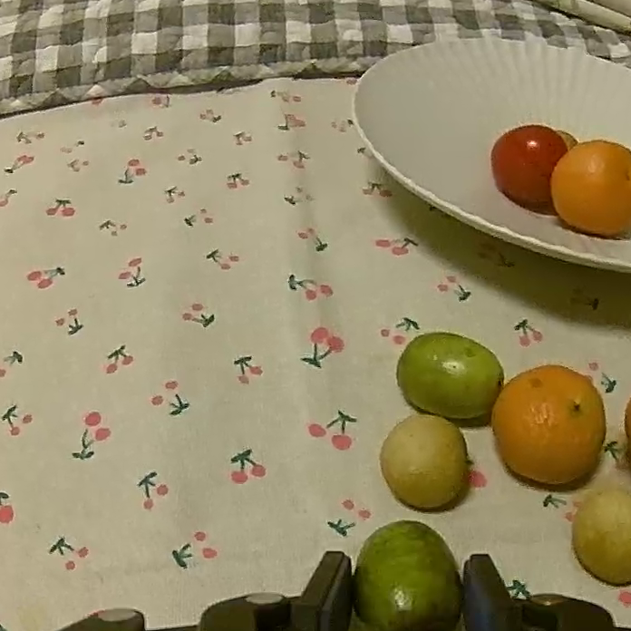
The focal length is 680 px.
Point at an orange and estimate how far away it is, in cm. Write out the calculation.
Location: (550, 424)
Endpoints: (540, 366), (557, 486)
Size in the image = √((557 − 540)² + (486 − 366)²) = 121 px
True size ≈ 3.8 cm
Depth = focal length × true size / size in the image = 680 × 3.8 / 121 = 21.4 cm
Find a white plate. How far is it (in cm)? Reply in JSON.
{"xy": [434, 105], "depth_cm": 31.9}
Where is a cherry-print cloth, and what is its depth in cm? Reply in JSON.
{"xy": [21, 375], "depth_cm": 22.0}
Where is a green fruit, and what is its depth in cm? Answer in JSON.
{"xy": [409, 596], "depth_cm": 14.9}
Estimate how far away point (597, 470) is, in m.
0.220
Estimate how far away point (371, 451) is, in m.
0.216
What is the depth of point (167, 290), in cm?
24.9
